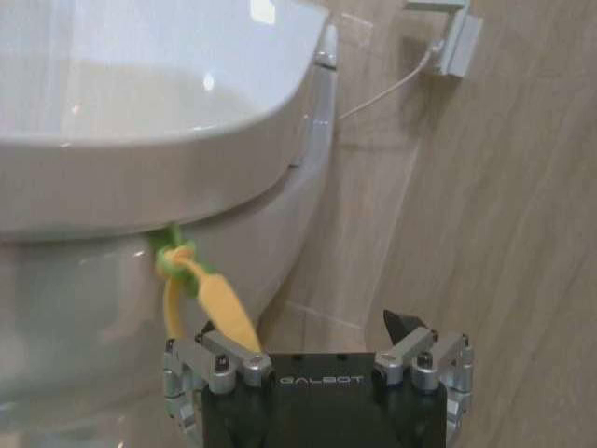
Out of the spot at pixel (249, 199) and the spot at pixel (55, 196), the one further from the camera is the spot at pixel (249, 199).
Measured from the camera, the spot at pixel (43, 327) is 14.9 cm away.
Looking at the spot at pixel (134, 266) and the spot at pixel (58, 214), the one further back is the spot at pixel (134, 266).
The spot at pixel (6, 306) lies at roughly 13.9 cm from the camera.
